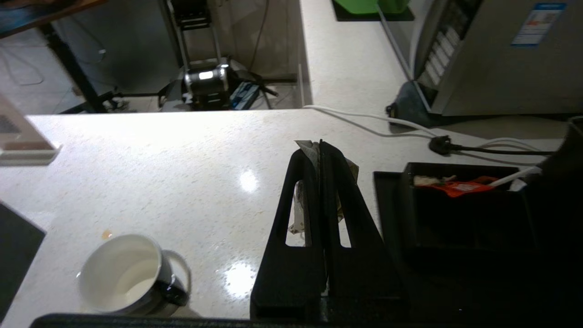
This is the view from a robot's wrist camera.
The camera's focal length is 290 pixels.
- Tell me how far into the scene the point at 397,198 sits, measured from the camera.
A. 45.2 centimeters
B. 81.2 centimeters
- A
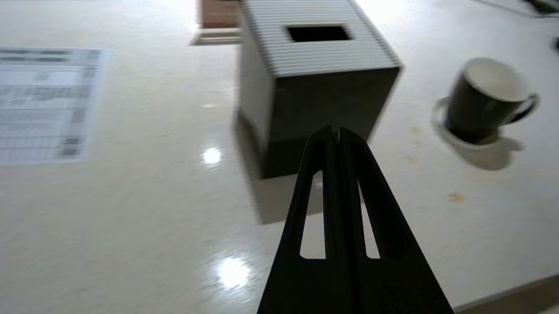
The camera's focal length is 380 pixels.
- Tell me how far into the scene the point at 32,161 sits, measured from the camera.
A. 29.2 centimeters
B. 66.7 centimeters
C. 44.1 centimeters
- C
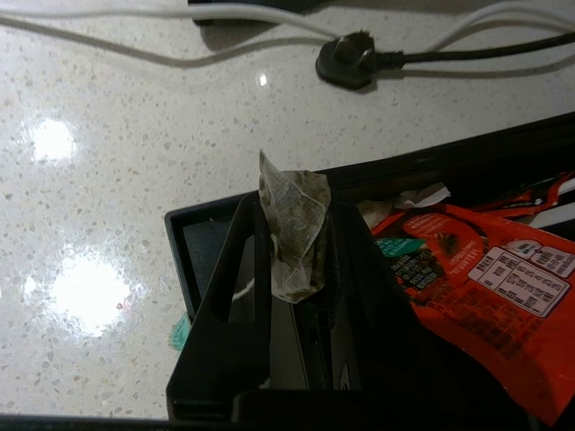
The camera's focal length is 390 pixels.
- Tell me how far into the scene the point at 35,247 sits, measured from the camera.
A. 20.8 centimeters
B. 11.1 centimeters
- A
